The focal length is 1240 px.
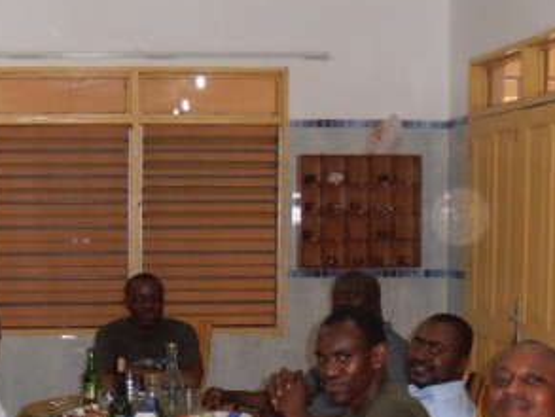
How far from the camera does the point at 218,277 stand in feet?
23.4

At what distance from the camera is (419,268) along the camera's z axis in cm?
720

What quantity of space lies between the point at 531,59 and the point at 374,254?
58.1 inches

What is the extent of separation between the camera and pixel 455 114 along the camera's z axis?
714 cm

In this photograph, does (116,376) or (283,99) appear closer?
(116,376)

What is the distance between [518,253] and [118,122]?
2.33 m

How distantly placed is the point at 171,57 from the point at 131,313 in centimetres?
176

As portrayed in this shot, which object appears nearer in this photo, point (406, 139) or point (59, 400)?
point (59, 400)

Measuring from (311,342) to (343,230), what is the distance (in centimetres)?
66

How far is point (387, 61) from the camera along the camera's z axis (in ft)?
23.6

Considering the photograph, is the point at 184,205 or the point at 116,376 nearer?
the point at 116,376

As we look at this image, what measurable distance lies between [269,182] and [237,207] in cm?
23

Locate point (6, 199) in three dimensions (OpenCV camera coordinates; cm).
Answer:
(-153, -5, 695)

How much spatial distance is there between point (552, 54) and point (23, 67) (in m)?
2.80

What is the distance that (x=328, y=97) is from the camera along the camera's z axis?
7.15 m

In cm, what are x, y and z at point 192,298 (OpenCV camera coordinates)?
(-49, 51, 710)

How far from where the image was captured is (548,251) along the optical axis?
5.83 meters

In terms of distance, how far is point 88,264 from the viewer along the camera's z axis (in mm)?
7001

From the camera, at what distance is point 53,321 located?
274 inches

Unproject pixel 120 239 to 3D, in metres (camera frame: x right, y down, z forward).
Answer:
(-0.89, 0.18, 7.05)

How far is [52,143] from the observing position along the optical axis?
700 centimetres
